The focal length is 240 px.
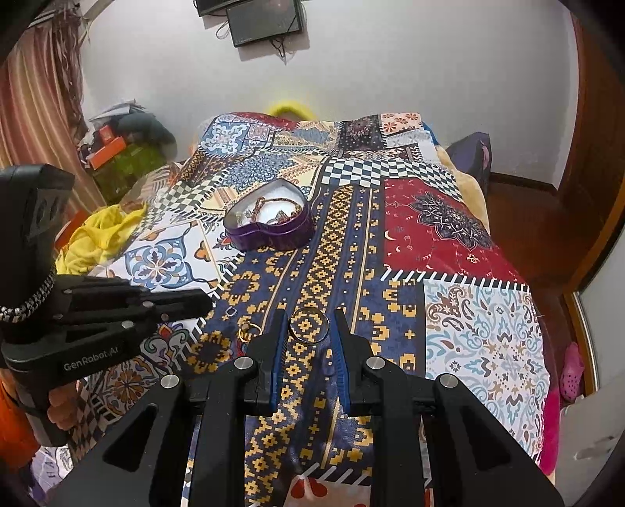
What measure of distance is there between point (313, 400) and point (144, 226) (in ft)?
1.508

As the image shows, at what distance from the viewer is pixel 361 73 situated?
3.341 feet

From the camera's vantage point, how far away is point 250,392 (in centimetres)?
6.7

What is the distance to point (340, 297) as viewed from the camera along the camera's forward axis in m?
0.189

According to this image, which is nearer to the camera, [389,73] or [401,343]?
[401,343]

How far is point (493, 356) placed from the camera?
0.399 ft

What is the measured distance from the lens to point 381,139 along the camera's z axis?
1.962 feet

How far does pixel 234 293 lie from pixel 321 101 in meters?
1.364

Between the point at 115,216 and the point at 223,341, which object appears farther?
the point at 115,216

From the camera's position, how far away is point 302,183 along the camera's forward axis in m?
0.334

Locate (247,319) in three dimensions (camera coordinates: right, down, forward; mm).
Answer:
(-48, 52, 198)

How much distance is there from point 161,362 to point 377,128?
28.57 inches

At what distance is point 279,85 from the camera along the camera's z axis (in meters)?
1.144

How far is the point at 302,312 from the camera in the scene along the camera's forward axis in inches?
7.37

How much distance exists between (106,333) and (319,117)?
1.490 m

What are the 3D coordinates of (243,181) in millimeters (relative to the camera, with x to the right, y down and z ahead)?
(-100, -126, 372)

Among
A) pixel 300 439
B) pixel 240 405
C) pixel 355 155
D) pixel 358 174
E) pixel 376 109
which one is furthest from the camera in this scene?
pixel 376 109

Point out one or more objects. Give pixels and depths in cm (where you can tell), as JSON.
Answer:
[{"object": "bedspread", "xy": [469, 339], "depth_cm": 13.7}, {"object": "gold ring", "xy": [309, 326]}]
